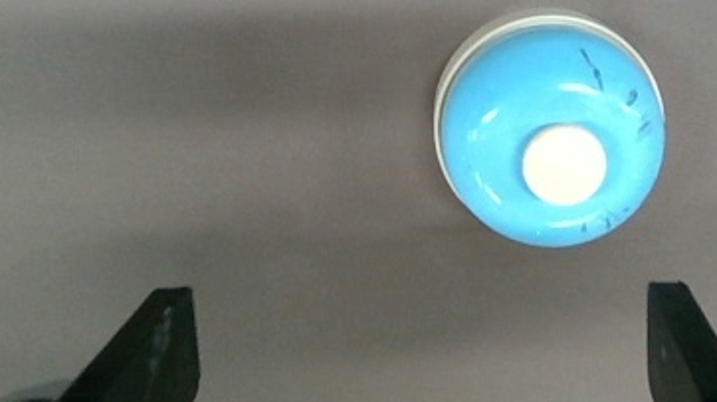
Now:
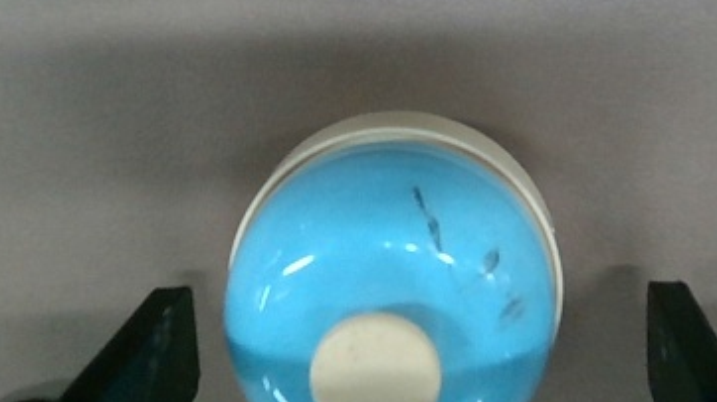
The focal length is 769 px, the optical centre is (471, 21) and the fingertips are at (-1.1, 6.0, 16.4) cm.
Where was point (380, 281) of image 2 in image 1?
[563, 107]
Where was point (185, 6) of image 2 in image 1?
out of view
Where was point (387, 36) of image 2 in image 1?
out of view
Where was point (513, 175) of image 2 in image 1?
[633, 50]
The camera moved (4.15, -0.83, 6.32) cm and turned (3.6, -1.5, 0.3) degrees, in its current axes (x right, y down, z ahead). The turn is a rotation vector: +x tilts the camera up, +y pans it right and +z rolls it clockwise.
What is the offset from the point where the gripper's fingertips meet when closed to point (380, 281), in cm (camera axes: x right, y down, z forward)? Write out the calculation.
In image 1: (563, 107)
Lens distortion: small
With the camera's turn undone = (563, 107) rotated by (-3.6, 1.5, -0.3) degrees = (585, 156)
Parallax in x = 585 - 380 = 205 px
Pixels from centre = 585 - 471 = 114 px
Depth = (focal length * move right - pixels from centre * move ahead) / parallax = (769 * 4.15 - 114 * 6.32) / 205 = (3191.35 - 720.48) / 205 = 2470.87 / 205 = 12.1 cm
Right of the camera = (x - centre x) * depth / focal length = (380 - 471) * 12.1 / 769 = -1.4 cm
Down from the camera = (y - centre y) * depth / focal length = (281 - 21) * 12.1 / 769 = 4.1 cm
From the fingertips = (right, down, depth) - fingertips = (-1.4, 4.1, 12.1) - (-1.1, 6.0, 16.4) = (-0.3, -1.9, -4.3) cm
If I closed now, would that point be between the fingertips? no
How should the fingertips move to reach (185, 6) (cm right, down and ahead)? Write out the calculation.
In image 1: out of view, so can't triangulate
Depth by eye: about 15.1 cm
Right of the camera = (x - centre x) * depth / focal length = (185 - 471) * 15.1 / 769 = -5.6 cm
Down from the camera = (y - centre y) * depth / focal length = (6 - 21) * 15.1 / 769 = -0.3 cm
From the fingertips = (right, down, depth) - fingertips = (-5.6, -0.3, 15.1) - (-1.1, 6.0, 16.4) = (-4.5, -6.3, -1.3) cm
If I closed now, would that point be between the fingertips? no
